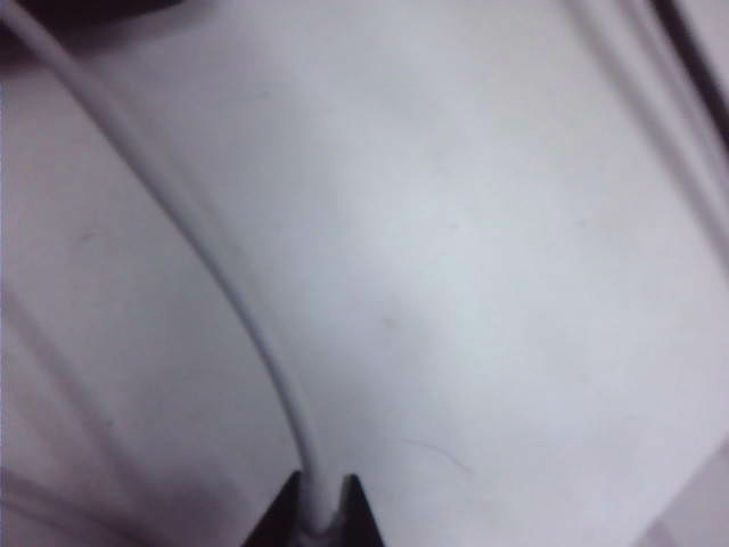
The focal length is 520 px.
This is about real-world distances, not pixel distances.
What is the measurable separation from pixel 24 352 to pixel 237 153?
0.065 meters

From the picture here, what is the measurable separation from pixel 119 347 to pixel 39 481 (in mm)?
33

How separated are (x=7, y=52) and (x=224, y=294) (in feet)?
0.241

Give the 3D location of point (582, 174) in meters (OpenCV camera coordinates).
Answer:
(0.061, -0.029, 0.152)

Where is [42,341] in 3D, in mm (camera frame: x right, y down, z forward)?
(-73, 15, 115)

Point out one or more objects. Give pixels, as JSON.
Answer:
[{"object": "cable", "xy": [206, 244]}]

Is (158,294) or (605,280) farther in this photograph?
(605,280)

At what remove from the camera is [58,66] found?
4.72 inches

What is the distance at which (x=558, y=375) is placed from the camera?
145mm

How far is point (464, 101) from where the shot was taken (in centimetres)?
14.5

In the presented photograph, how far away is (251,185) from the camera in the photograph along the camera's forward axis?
12.9cm

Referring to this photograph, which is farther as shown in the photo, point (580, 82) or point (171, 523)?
point (580, 82)

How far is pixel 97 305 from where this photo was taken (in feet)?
0.387

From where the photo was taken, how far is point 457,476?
5.32 inches

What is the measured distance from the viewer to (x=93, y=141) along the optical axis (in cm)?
12.1

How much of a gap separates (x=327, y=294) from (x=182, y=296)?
3.4 centimetres

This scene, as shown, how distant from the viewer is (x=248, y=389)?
0.125 meters
